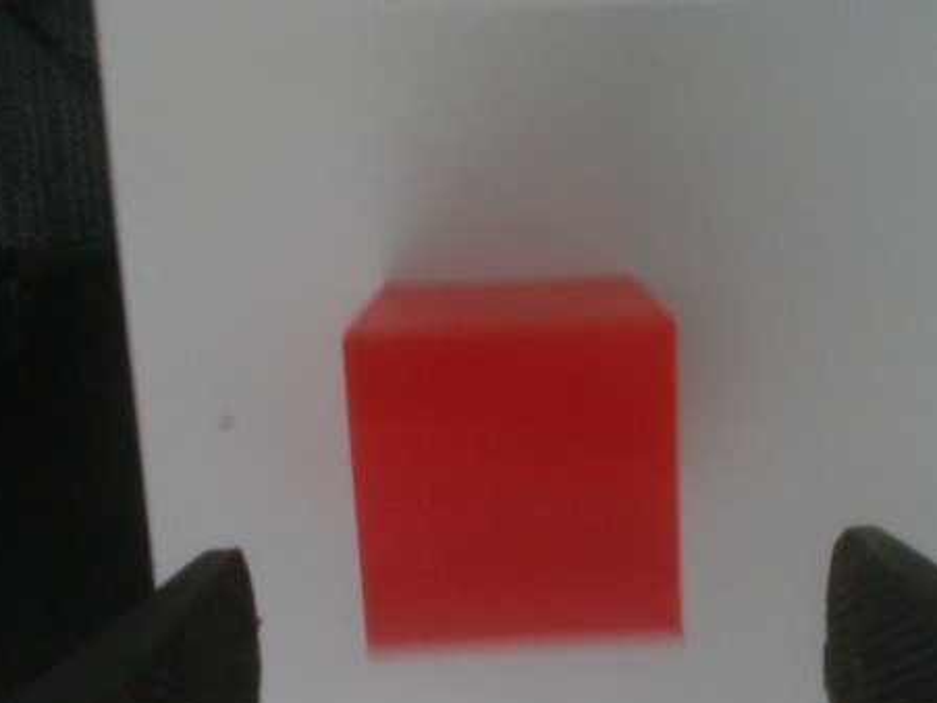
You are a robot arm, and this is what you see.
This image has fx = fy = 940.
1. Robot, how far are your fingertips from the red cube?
Approx. 3 centimetres
